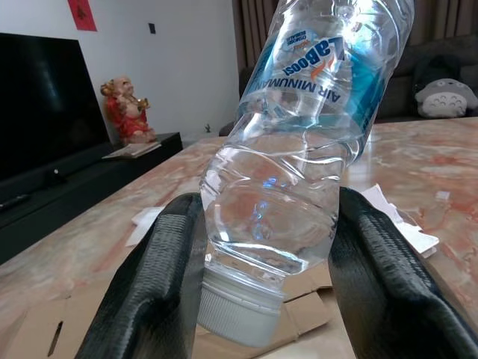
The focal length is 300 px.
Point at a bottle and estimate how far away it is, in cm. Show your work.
Position in the image: (331, 55)
Opposite edges: (229, 136), (340, 176)
Size in pixels = √((340 − 229)² + (176 − 136)²) = 118 px
Actual size ≈ 4.0 cm
Depth = focal length × actual size / size in pixels = 300 × 4.0 / 118 = 10.2 cm
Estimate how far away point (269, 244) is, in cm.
8.8
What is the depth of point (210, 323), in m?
0.085
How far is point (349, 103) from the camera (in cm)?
9.7
